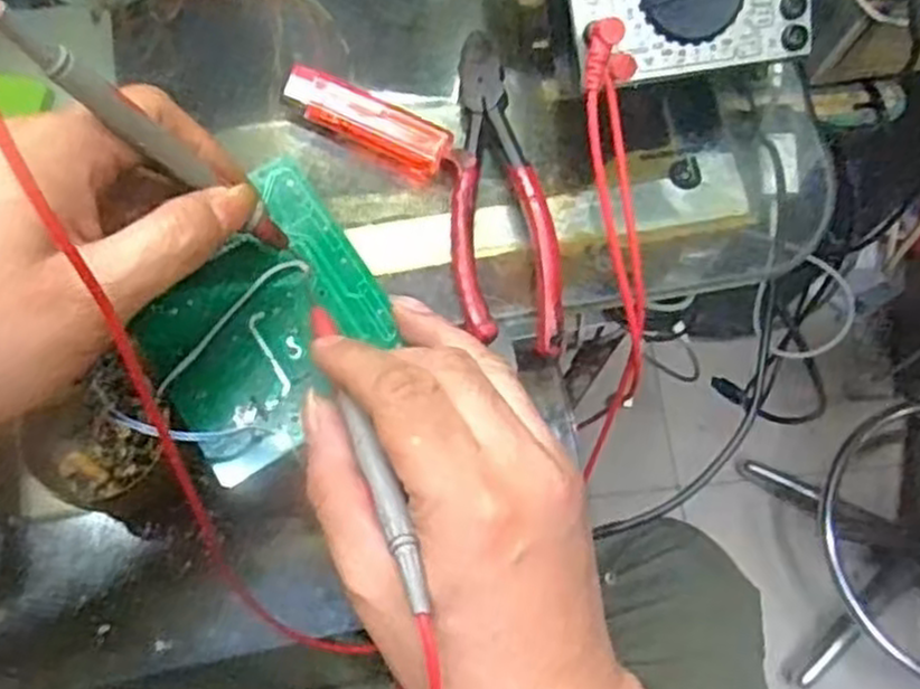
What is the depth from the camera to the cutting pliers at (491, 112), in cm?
37.0
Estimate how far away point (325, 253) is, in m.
0.348
